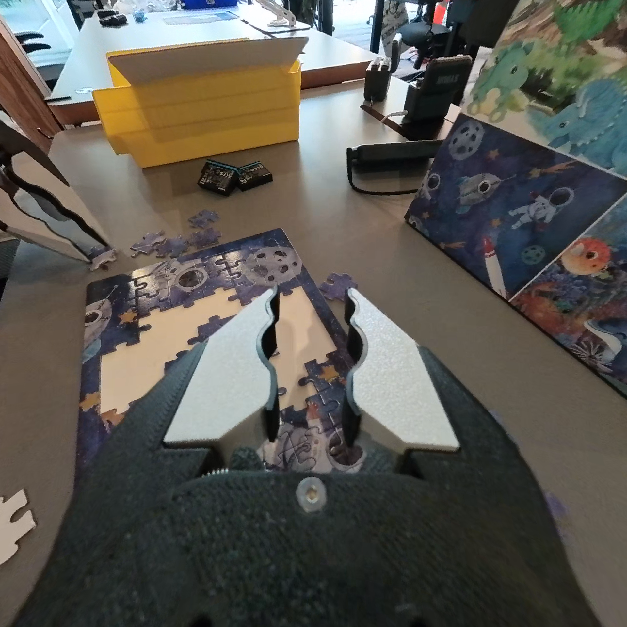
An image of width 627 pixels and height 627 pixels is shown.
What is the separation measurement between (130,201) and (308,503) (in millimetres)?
443

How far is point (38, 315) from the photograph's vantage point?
253mm

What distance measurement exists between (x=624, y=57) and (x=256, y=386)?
0.966 feet

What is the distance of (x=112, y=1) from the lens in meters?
1.41

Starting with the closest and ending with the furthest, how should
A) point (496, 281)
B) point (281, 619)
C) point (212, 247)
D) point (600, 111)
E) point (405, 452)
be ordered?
point (281, 619), point (405, 452), point (600, 111), point (496, 281), point (212, 247)

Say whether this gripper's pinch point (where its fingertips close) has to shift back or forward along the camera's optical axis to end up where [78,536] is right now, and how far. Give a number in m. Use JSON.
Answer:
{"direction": "back", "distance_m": 0.105}

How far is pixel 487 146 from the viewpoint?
0.24 meters

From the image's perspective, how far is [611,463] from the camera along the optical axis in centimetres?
17.2

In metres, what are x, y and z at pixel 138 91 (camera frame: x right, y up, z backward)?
(-0.225, 0.285, -0.339)

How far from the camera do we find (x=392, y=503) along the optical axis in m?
0.05

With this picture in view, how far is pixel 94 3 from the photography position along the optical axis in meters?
1.40

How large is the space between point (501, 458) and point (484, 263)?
247 millimetres

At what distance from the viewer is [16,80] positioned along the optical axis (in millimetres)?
1173

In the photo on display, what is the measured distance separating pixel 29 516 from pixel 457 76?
2.346ft

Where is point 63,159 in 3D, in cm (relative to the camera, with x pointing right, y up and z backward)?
(-41.8, 25.8, -44.1)

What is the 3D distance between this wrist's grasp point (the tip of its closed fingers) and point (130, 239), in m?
0.28

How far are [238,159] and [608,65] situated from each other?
1.365ft

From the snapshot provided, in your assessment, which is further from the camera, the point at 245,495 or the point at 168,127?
the point at 168,127

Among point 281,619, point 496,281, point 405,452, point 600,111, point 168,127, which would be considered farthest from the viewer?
point 168,127

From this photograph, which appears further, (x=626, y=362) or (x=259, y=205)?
(x=259, y=205)

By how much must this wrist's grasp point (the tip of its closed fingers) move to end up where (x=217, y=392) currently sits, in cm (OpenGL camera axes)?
(-2.7, -3.7, 7.8)

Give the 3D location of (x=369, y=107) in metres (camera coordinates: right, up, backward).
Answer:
(0.115, 0.423, -0.540)

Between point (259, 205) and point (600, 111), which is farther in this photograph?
point (259, 205)

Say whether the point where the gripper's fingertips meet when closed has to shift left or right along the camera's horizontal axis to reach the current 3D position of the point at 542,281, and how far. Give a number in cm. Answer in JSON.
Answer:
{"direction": "right", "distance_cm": 19.4}

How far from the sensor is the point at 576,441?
7.10 inches

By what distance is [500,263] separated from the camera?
0.808 feet

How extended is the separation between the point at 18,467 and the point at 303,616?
251 millimetres
